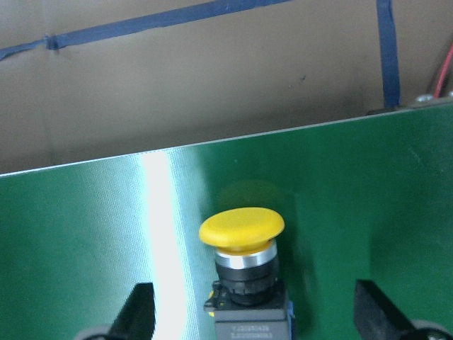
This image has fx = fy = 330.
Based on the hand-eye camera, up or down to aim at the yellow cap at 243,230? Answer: up
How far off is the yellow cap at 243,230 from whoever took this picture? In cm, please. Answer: 14.7 cm
